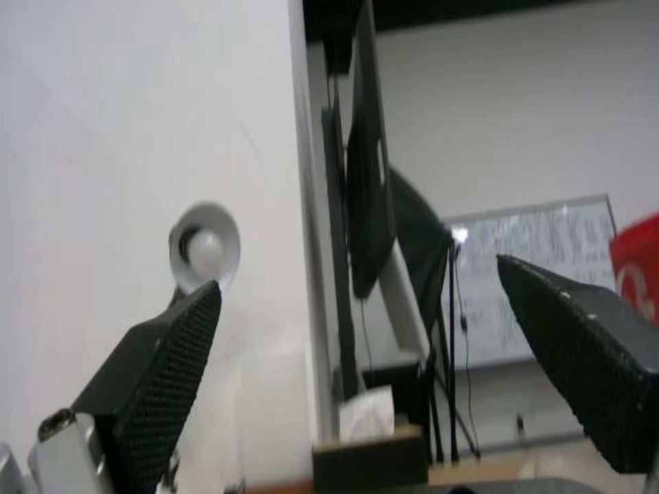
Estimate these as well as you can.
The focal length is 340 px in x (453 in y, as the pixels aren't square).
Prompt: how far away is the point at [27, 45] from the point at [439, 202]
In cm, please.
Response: 263.6 centimeters

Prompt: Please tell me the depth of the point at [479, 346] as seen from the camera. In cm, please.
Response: 250.2 centimeters

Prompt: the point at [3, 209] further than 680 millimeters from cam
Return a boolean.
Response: true

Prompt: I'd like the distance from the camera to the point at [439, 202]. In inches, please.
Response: 112.5 inches

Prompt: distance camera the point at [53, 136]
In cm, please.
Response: 90.5 centimeters

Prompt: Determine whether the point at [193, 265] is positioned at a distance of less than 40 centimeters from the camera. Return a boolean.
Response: false

